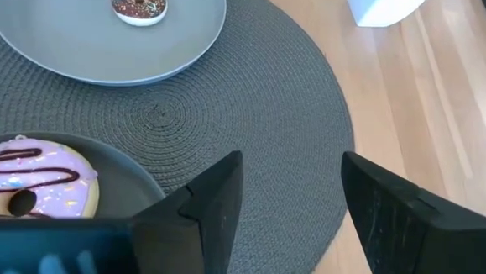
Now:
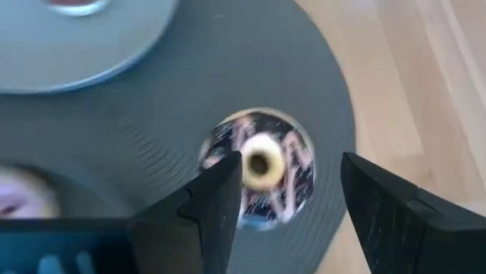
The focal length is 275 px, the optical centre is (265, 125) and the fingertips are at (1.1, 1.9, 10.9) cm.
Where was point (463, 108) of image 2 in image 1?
[441, 151]
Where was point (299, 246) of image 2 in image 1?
[300, 247]
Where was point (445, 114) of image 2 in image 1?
[426, 154]
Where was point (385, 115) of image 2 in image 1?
[379, 148]
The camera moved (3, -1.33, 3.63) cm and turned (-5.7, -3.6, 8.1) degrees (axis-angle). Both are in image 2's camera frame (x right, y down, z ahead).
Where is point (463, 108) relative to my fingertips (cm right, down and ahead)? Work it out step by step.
Match in image 1: (441, 151)
Lens distortion: small, but the parallax is too slight for a reliable depth
Depth ≈ 26.3 cm
Right of the camera ≈ 19.2 cm
Down from the camera ≈ -1.7 cm
From the fingertips = (right, down, depth) − fingertips = (19.2, -1.7, 26.3) − (1.1, 1.9, 10.9) = (18.1, -3.6, 15.4) cm
If I closed now, would that point be between the fingertips? no
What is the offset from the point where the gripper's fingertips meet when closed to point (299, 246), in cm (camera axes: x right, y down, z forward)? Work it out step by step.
Match in image 1: (300, 247)
Lens distortion: small
Without the rotation = (300, 247) rotated by (5.7, 3.6, -8.1) degrees = (331, 210)
Disparity in y = 210 − 246 = -36 px
Pixels from centre = 210 − 125 = 85 px
Depth = (focal length × move down − pixels from centre × move ahead) / disparity = (275 × (-1.33) − 85 × 3.63) / (-36) = (-365.75 − 308.55) / (-36) = -674.3 / (-36) = 18.7 cm
Right of the camera = (x − centre x) × depth / focal length = (299 − 265) × 18.7 / 275 = 2.3 cm
Down from the camera = (y − centre y) × depth / focal length = (246 − 125) × 18.7 / 275 = 8.2 cm
From the fingertips = (right, down, depth) − fingertips = (2.3, 8.2, 18.7) − (1.1, 1.9, 10.9) = (1.2, 6.3, 7.8) cm
If I closed now, would that point be between the fingertips? no
